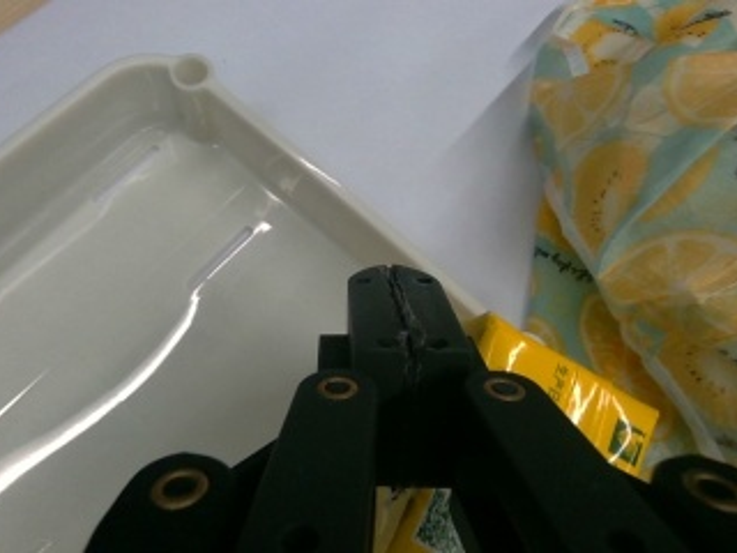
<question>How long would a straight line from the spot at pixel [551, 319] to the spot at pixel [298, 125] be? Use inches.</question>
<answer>5.6 in</answer>
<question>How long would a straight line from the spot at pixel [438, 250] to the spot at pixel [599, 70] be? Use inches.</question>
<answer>3.6 in</answer>
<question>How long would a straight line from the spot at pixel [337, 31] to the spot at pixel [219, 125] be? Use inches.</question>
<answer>3.5 in</answer>
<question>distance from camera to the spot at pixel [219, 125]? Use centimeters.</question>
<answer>20.3 cm</answer>
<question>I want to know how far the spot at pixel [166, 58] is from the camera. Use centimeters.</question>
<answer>18.7 cm</answer>
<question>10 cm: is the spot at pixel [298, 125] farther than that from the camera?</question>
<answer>yep</answer>
